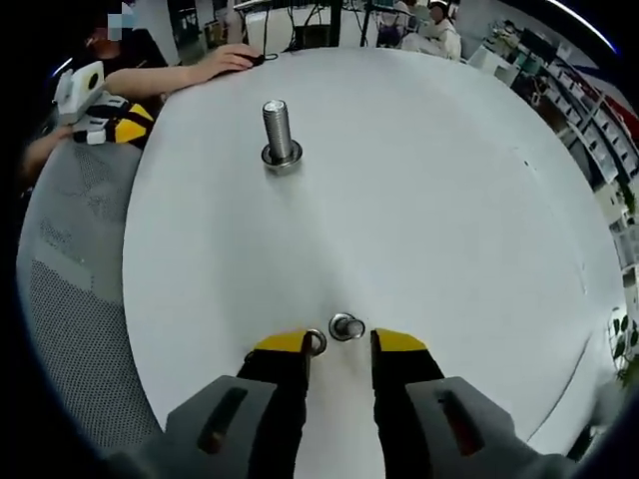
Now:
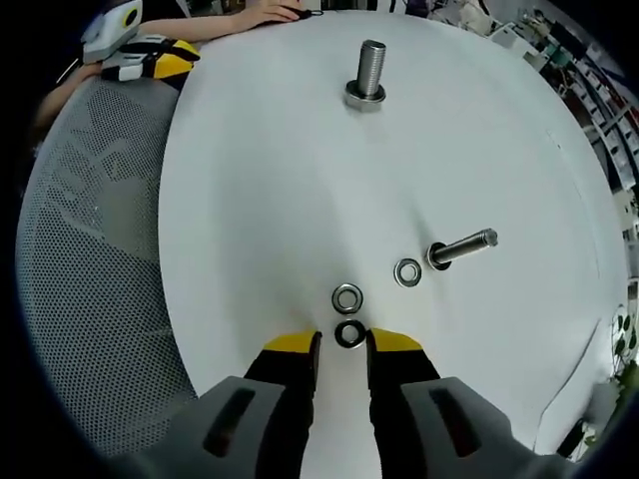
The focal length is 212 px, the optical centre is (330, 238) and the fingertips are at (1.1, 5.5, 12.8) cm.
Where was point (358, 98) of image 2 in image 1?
[273, 163]
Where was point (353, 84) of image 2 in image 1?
[268, 149]
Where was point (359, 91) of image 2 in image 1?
[274, 155]
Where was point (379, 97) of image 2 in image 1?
[294, 157]
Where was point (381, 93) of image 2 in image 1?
[297, 151]
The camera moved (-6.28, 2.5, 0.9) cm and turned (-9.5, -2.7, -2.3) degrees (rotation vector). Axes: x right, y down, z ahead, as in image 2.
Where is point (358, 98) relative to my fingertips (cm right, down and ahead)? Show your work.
In image 1: (273, 163)
Lens distortion: too large to triangulate
Depth ≈ 15.2 cm
Right of the camera ≈ 2.4 cm
Down from the camera ≈ -12.1 cm
From the fingertips = (right, down, depth) − fingertips = (2.4, -12.1, 15.2) − (1.1, 5.5, 12.8) = (1.3, -17.6, 2.4) cm
Is that point where the fingertips would close? no
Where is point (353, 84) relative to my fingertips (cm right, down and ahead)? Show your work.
In image 1: (268, 149)
Lens distortion: too large to triangulate
Depth ≈ 15.2 cm
Right of the camera ≈ 2.1 cm
Down from the camera ≈ -13.9 cm
From the fingertips = (right, down, depth) − fingertips = (2.1, -13.9, 15.2) − (1.1, 5.5, 12.8) = (1.0, -19.4, 2.4) cm
Is that point where the fingertips would close? no
